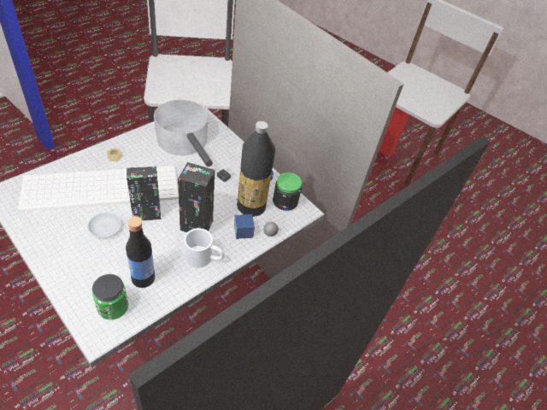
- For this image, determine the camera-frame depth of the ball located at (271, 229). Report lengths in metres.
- Its depth is about 1.4 m.
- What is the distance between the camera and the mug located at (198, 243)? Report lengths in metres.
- Estimated at 1.3 m.
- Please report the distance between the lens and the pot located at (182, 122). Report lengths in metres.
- It's about 1.7 m away.
